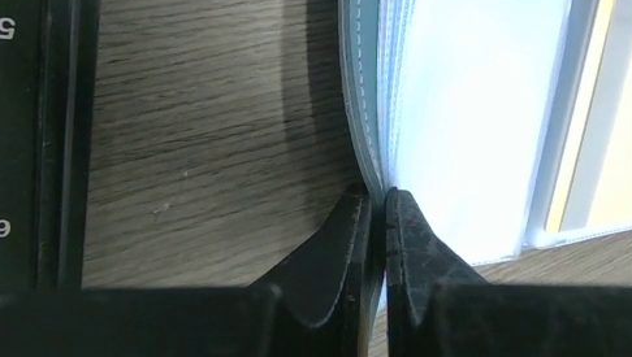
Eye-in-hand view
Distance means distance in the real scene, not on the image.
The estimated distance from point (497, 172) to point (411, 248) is 7.8 cm.
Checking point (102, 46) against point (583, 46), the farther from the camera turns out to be point (583, 46).
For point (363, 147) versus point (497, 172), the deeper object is point (497, 172).
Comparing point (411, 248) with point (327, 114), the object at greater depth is point (327, 114).
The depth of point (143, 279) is 14.5 cm.
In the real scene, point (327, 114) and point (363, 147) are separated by 1.4 cm, point to point.
